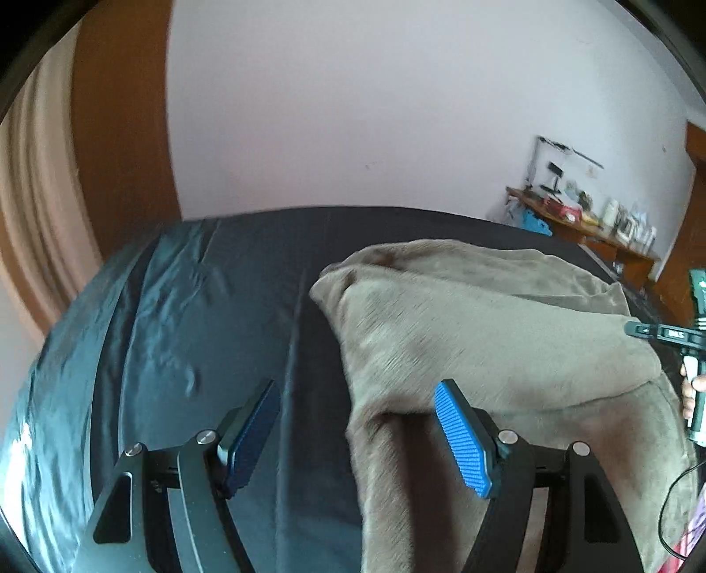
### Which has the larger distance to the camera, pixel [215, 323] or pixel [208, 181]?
pixel [208, 181]

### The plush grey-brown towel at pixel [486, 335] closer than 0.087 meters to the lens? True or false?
False

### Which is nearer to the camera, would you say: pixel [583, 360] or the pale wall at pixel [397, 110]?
pixel [583, 360]

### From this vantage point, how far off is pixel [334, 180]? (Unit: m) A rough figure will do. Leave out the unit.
1.4

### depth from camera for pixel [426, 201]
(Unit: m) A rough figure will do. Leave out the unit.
1.5

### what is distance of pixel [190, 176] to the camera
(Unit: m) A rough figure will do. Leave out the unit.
1.3

